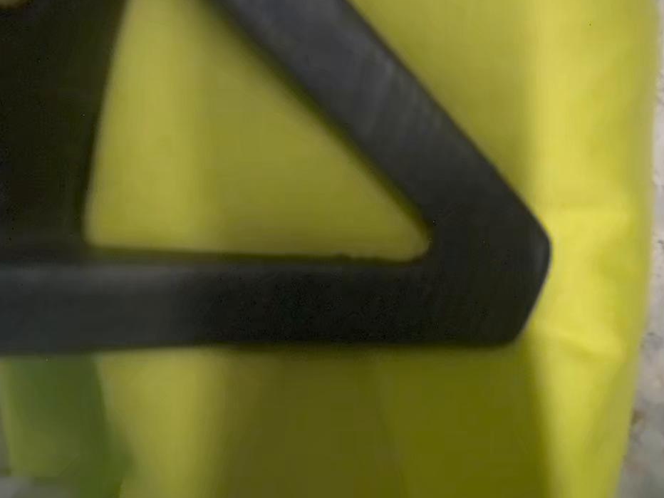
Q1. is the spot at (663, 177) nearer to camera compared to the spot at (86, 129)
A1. no

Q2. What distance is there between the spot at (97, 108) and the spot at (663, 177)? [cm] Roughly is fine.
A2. 11

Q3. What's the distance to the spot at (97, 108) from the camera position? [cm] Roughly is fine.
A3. 6

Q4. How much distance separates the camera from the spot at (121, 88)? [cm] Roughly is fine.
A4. 6

